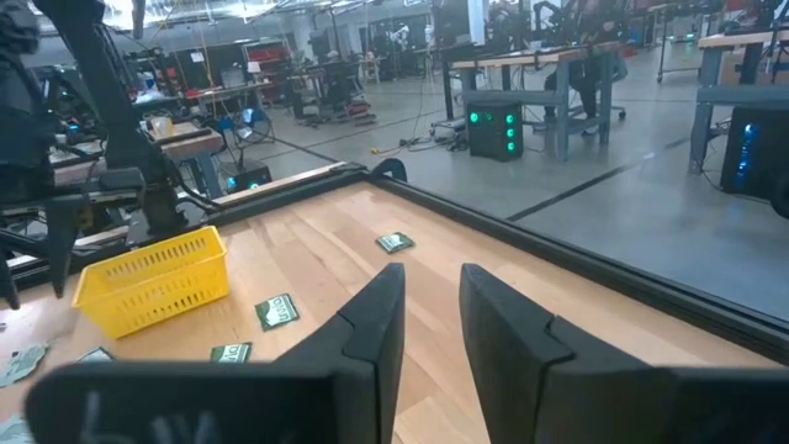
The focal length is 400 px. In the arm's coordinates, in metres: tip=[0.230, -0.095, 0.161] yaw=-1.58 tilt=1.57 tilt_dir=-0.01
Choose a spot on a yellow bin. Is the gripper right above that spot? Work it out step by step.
Yellow bin: pixel (149, 284)
Going straight down, the gripper lands: below the image
Gap right in the image ≈ -0.292 m
Gap up in the image ≈ 0.272 m
Image right, in the arm's axes = (cos(yaw), sin(yaw)) = (cos(-1.58), sin(-1.58)) = (-0.009, -1.000)
Image up, in the arm's axes = (-sin(yaw), cos(yaw)) = (1.000, -0.009)
Move = gap right · image right + gap up · image up = -0.292 · (-0.009, -1.000) + 0.272 · (1.000, -0.009) = (0.275, 0.290) m
New position = tip + move = (0.230, -0.095) + (0.275, 0.290) = (0.505, 0.195) m
Distance to move = √(0.275² + 0.290²) = 0.400 m
Lined up (within 0.02 m)? 0.400 ≥ 0.02, so no
